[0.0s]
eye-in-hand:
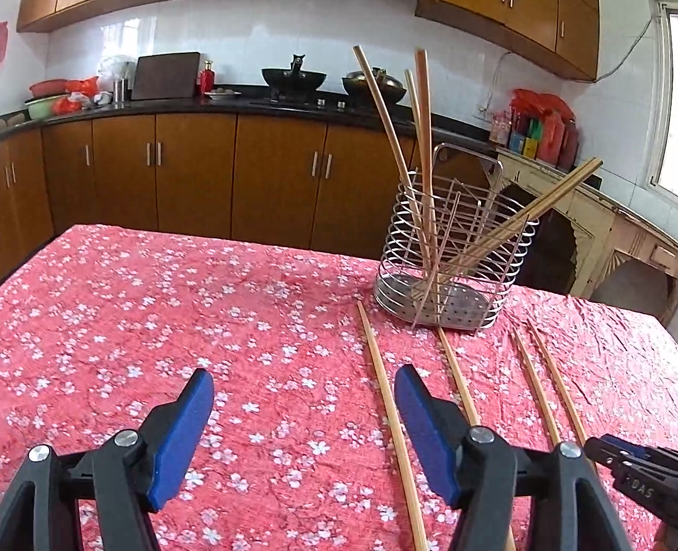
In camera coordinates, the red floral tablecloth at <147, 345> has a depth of 21.5 cm.
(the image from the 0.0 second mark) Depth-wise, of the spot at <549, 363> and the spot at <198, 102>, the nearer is the spot at <549, 363>.
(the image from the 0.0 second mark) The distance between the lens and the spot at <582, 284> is 72.0 cm.
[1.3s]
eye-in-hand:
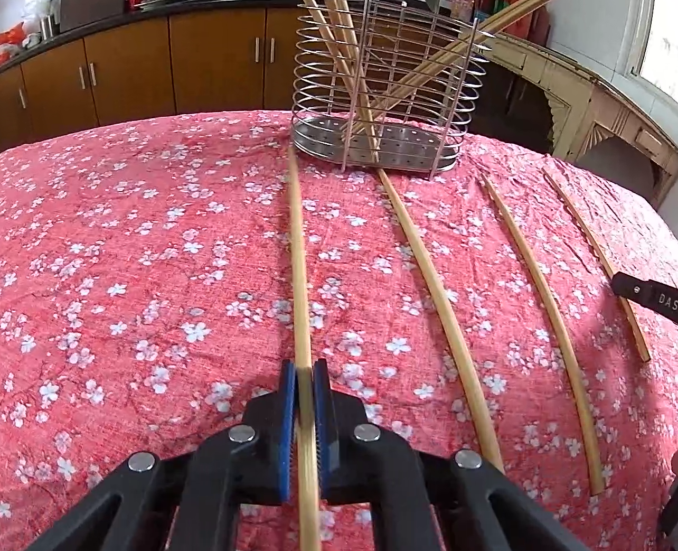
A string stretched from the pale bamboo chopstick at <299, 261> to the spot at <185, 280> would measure 5.7 cm.
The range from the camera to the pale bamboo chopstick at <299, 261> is 15.9 cm.
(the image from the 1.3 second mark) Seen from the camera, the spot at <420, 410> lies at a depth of 12.1 cm.
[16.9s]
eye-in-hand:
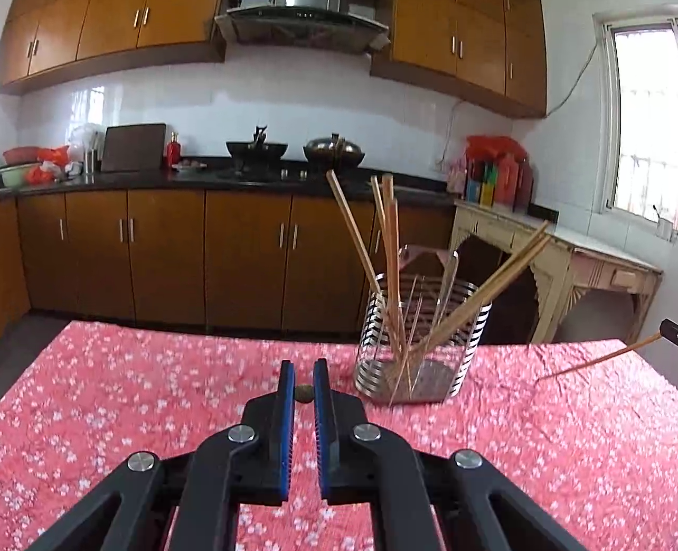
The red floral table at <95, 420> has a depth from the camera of 22.8 cm.
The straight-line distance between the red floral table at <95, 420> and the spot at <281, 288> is 122.9 cm.
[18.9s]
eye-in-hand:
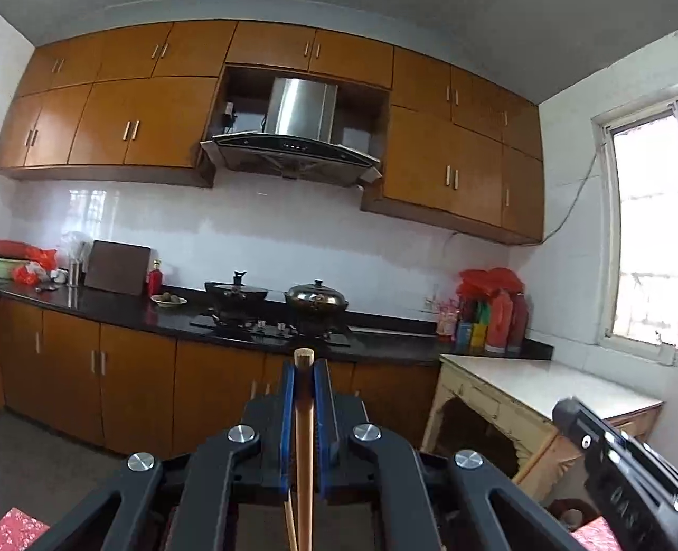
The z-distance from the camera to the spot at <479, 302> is 182.5 cm.
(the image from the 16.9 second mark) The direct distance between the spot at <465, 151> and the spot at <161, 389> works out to 207.7 cm.
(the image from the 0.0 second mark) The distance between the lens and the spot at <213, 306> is 27.3 cm.
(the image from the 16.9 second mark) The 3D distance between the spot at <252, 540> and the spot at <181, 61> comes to 203.8 cm.
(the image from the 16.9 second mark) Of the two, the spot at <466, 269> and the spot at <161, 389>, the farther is the spot at <466, 269>.
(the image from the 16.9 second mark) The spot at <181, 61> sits 139.7 cm from the camera.
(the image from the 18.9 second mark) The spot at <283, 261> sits 177.1 cm from the camera.
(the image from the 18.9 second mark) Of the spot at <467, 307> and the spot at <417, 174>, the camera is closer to the spot at <417, 174>.
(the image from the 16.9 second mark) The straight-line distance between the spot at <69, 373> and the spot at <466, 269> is 156.0 cm.
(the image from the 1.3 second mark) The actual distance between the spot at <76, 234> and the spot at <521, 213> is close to 33.2 cm.
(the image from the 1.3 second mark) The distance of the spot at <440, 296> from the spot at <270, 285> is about 8.3 cm.
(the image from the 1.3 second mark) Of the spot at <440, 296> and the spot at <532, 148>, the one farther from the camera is the spot at <532, 148>.
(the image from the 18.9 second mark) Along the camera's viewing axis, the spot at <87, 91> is 118.8 cm out.
